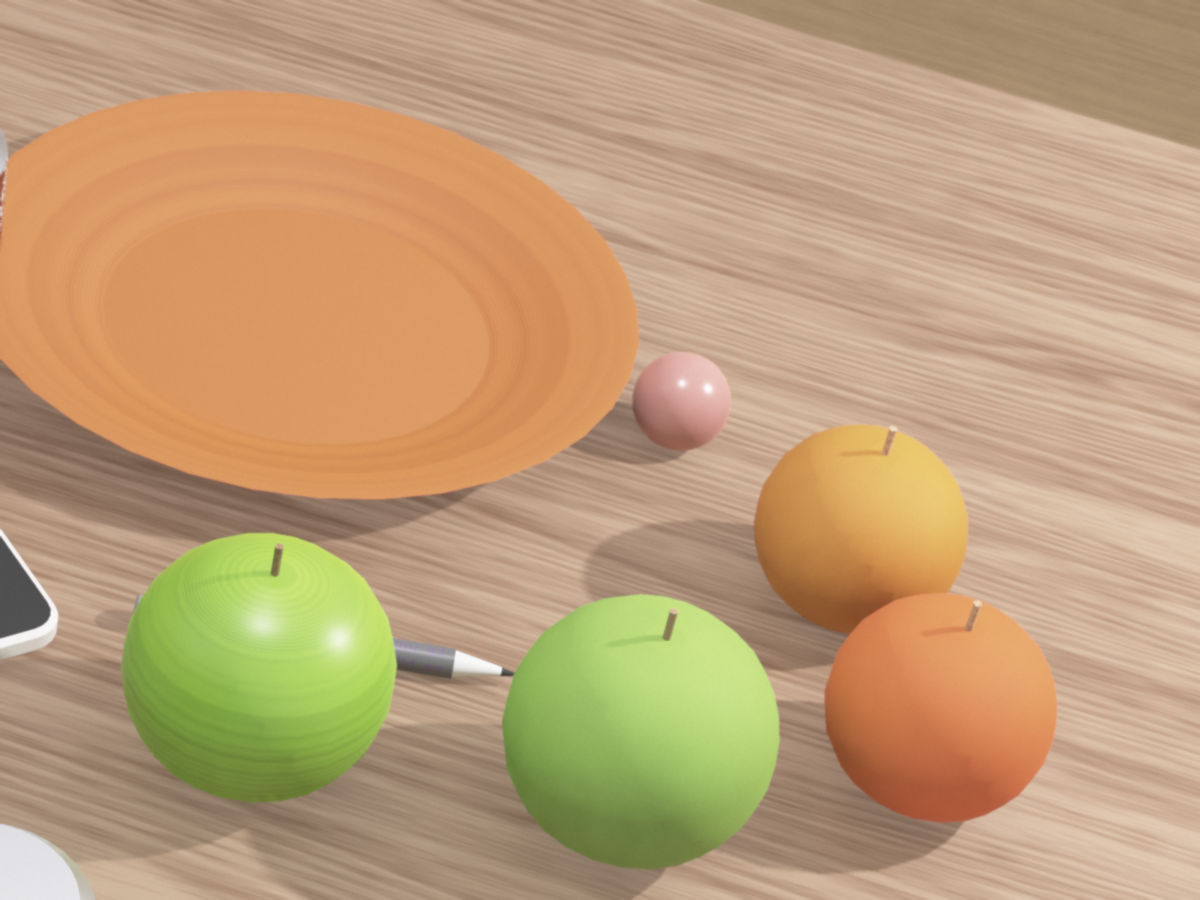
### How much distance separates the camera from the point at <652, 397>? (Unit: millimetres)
998 mm

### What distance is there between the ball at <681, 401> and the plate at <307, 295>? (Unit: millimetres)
142 mm

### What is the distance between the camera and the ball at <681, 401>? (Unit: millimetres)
994 mm

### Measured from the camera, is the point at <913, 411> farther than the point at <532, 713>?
yes

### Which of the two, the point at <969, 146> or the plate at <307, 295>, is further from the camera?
the point at <969, 146>

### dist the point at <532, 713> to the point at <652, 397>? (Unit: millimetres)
196 mm

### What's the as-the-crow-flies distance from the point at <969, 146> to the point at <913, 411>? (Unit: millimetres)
190 mm

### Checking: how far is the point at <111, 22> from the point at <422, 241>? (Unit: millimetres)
177 mm

